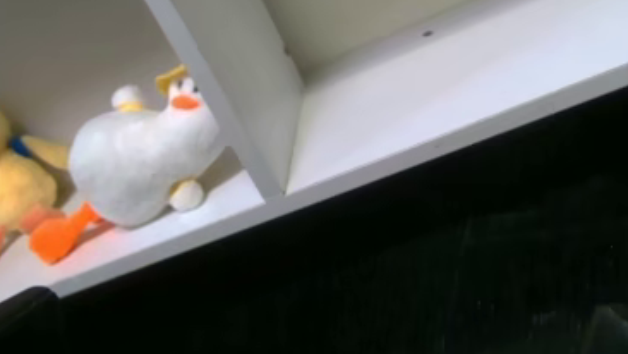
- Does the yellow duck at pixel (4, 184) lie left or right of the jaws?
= left
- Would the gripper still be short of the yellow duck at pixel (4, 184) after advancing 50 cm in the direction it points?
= no
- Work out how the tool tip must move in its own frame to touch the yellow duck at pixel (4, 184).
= left: 26.5 cm, down: 17.4 cm, forward: 29.2 cm
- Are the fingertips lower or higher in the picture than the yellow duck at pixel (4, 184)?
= lower
